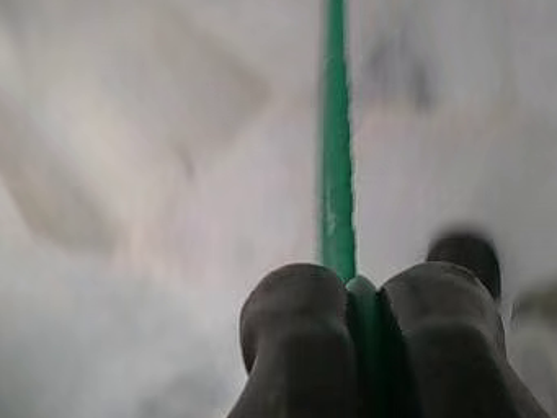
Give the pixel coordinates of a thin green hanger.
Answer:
[338, 71]

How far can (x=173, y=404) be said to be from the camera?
0.660 metres

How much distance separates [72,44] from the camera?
656mm

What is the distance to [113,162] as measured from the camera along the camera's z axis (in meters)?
0.654

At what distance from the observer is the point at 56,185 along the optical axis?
2.182 feet

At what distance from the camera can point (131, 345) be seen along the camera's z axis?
66.2cm

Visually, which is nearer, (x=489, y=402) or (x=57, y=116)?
(x=489, y=402)

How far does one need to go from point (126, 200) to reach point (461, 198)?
31.8 cm

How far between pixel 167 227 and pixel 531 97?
35.9 cm

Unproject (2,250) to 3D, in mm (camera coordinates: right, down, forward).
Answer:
(-277, 43, 679)

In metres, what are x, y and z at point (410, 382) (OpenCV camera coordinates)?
(0.014, 0.018, 0.068)

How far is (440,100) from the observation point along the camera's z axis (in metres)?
0.600

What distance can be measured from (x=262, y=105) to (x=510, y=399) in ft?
1.895

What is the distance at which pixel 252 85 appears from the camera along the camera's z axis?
0.628 meters

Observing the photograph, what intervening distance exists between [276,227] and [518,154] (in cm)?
23.1

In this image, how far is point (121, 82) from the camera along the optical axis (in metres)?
0.650
